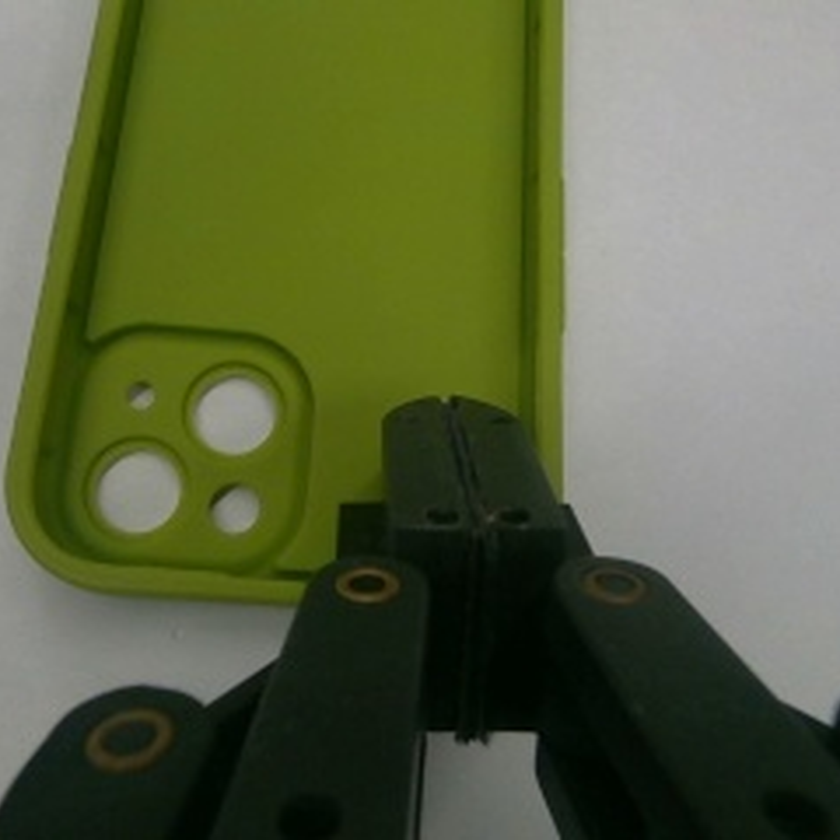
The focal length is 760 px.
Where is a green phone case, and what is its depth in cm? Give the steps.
Position in the image: (309, 253)
Edges: (40, 301), (561, 301)
Span in pixels = 561 - 40 = 521 px
Physical span ≈ 7.9 cm
Distance from the camera = focal length × physical span / span in pixels = 760 × 7.9 / 521 = 11.5 cm
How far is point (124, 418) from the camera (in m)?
0.115
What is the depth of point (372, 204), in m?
0.128
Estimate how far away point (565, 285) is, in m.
0.128
